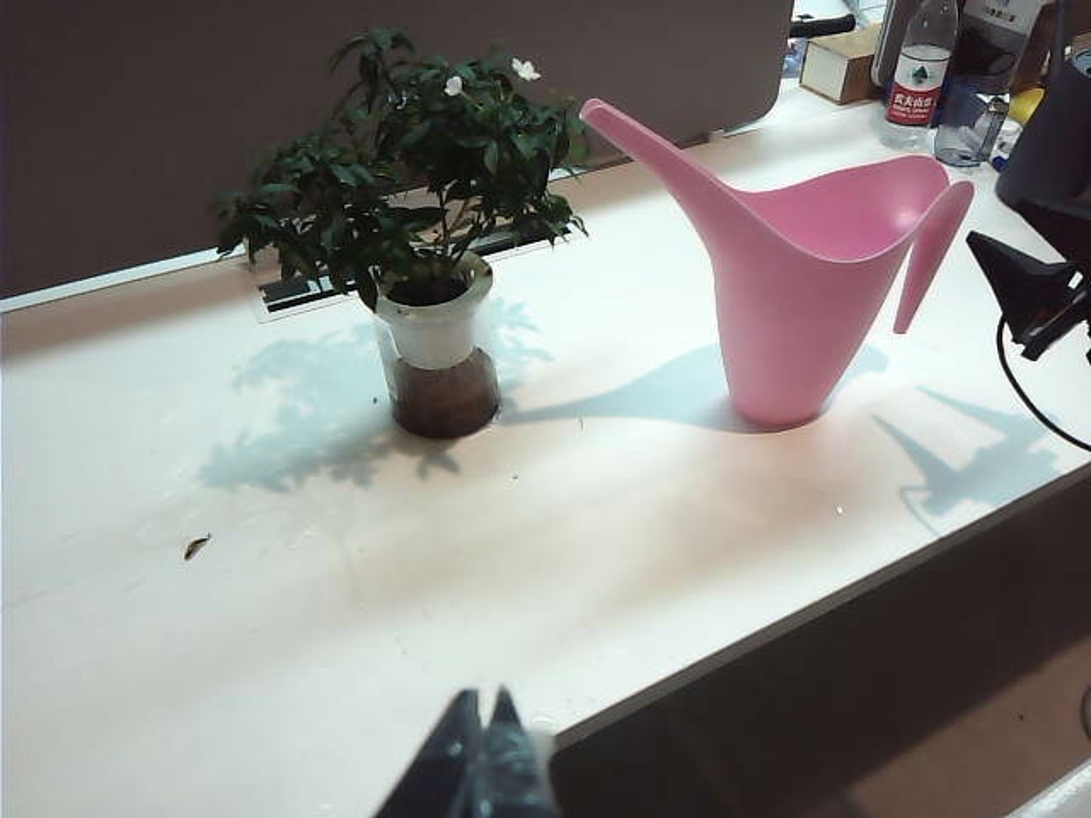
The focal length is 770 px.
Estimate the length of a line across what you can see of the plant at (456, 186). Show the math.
Actual span ≈ 22.2 cm
Edge pixels: (285, 144), (573, 215)
Span in pixels = √((573 − 285)² + (215 − 144)²) = 297 px
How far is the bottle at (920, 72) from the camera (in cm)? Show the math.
Actual span ≈ 6.2 cm
Edge pixels: (897, 65), (941, 79)
Span in pixels = √((941 − 897)² + (79 − 65)²) = 46 px
Depth = focal length × actual span / span in pixels = 770 × 6.2 / 46 = 103.8 cm
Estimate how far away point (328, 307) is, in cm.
85.8
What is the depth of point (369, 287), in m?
0.536
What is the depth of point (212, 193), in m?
0.873
